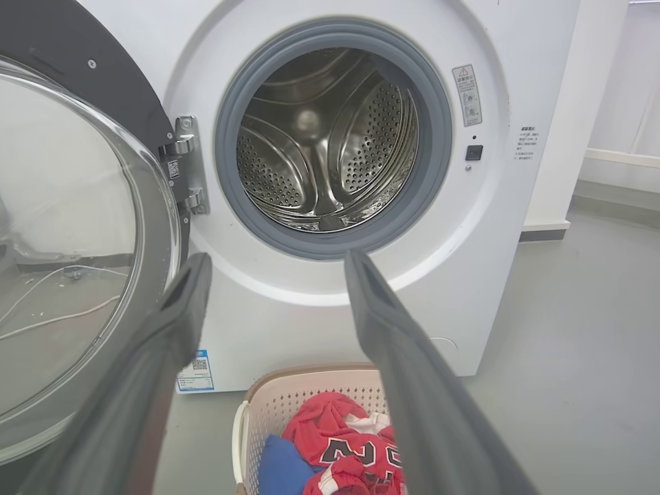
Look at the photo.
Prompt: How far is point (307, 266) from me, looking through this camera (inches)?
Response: about 22 in

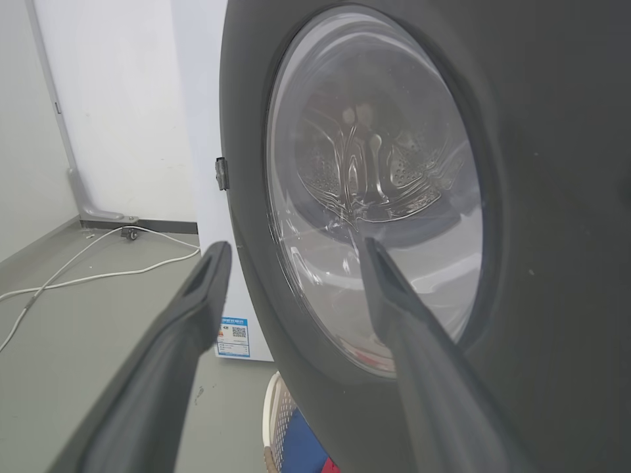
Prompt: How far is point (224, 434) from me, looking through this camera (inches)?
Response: about 23 in

